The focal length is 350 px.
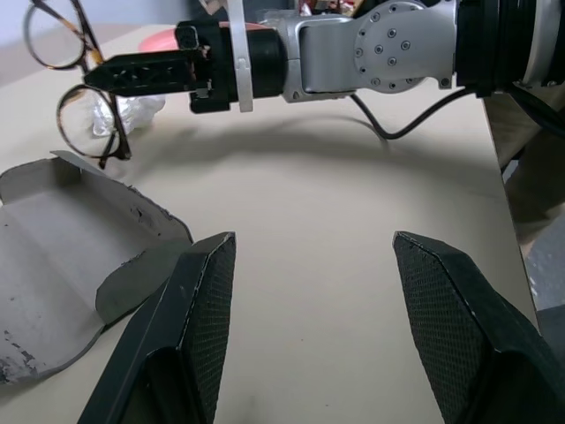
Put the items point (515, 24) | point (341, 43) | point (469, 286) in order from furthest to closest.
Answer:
point (341, 43)
point (515, 24)
point (469, 286)

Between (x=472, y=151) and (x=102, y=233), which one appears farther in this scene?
(x=472, y=151)

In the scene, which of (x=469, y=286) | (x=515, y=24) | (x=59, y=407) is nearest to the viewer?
(x=469, y=286)

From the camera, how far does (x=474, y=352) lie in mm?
62

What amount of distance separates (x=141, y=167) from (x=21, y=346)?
0.522ft

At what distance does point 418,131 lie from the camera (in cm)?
30.9

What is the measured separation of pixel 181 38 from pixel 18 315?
0.186 meters

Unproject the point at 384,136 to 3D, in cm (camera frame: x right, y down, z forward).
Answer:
(8.8, -6.7, 30.1)

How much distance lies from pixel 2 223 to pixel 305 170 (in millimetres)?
218

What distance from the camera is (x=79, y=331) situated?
16.8cm

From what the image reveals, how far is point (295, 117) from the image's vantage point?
13.30 inches

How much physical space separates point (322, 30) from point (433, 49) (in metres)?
0.074

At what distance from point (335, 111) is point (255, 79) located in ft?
0.403

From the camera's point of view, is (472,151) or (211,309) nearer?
(211,309)

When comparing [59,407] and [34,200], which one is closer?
[59,407]

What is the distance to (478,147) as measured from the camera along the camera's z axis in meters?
0.289

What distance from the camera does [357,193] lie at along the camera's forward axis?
0.245m

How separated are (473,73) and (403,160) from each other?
78 mm

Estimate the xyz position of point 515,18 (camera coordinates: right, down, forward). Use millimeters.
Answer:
(132, -111, 195)

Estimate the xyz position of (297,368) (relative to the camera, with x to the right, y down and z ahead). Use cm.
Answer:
(0.7, 6.7, 15.0)

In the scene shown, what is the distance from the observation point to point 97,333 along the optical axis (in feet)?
0.550

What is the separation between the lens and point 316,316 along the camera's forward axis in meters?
0.170

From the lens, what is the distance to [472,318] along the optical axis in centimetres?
6.3
